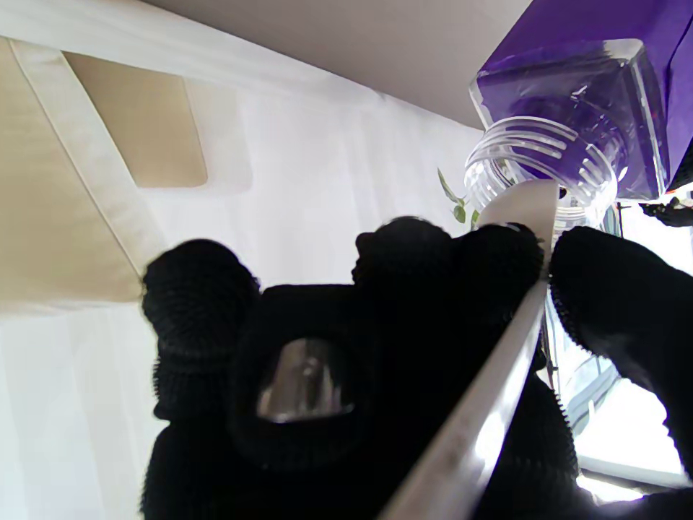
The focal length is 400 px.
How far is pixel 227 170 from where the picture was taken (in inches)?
16.60

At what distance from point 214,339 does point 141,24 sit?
39.2 centimetres

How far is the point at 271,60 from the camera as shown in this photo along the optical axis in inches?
18.46

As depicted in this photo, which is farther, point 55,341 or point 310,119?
point 310,119

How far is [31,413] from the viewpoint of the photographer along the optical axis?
287 millimetres

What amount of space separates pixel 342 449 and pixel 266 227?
0.39 meters

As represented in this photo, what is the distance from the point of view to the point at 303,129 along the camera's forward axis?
501 mm

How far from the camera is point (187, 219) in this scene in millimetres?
385

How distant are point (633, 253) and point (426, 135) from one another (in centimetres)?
66.2

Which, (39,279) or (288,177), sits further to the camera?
(288,177)

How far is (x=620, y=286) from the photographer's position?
8.5cm

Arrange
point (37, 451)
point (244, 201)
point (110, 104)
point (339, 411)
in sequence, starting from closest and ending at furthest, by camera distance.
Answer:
point (339, 411), point (37, 451), point (110, 104), point (244, 201)

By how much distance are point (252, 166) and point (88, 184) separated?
155 mm

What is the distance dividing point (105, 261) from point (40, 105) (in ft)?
0.42

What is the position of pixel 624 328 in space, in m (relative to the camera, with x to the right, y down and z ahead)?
(0.062, 0.015, 0.083)

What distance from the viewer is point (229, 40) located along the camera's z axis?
0.43m

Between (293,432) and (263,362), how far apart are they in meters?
0.01

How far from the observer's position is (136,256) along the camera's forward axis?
349 millimetres

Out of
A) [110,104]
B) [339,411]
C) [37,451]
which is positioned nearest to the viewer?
[339,411]

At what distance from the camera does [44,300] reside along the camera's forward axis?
302 mm

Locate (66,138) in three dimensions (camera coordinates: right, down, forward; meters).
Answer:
(-0.222, -0.097, 0.332)

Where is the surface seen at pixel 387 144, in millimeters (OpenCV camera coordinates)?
(66, -183, 621)

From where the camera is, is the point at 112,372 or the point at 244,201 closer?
the point at 112,372
